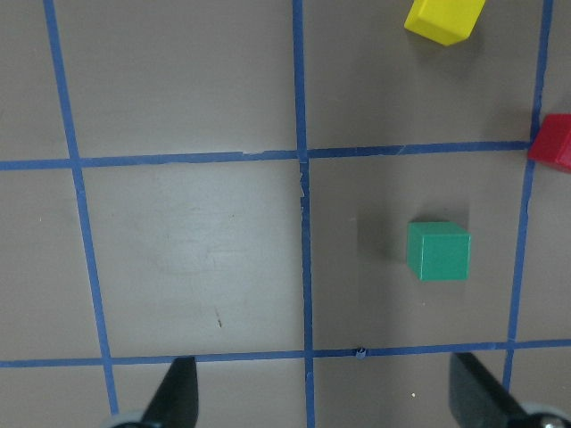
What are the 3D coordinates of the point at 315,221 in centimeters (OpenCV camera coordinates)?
(2.9, 0.6, 43.1)

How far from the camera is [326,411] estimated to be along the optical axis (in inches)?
19.31

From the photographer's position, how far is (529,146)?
0.413m

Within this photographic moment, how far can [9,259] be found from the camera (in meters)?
0.440

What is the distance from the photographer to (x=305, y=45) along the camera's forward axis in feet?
1.273

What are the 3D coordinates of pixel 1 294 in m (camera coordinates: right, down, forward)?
(-0.314, 0.087, 0.451)

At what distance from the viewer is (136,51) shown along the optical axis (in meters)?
0.389

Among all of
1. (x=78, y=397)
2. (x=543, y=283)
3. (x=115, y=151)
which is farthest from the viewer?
(x=78, y=397)

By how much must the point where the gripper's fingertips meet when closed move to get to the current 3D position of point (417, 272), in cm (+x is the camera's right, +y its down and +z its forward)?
(11.3, -0.3, 23.8)

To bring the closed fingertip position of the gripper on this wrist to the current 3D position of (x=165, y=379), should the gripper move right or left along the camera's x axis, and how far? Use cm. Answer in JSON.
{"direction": "left", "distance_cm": 5.0}

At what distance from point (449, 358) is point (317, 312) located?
6.39 inches

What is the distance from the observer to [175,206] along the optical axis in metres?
0.427

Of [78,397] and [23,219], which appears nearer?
[23,219]

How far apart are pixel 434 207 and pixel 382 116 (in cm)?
10.9

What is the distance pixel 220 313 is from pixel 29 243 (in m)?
0.214

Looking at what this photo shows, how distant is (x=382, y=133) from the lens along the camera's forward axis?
1.341ft

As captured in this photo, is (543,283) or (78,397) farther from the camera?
(78,397)

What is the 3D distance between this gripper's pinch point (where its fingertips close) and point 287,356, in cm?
32.8

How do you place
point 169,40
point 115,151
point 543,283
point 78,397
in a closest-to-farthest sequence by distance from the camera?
1. point 169,40
2. point 115,151
3. point 543,283
4. point 78,397

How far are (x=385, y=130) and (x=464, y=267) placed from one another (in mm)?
152

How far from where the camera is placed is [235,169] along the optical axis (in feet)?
1.370

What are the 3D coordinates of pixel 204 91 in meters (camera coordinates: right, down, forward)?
(-0.080, -0.120, 0.398)

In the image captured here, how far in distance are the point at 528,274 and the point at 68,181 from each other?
1.620 ft

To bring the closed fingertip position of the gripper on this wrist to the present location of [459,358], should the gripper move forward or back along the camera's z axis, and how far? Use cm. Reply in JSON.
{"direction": "back", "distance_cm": 2.2}

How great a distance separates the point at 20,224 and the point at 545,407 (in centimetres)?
62.8

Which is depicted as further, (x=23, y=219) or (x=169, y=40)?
(x=23, y=219)

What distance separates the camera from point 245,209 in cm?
42.8
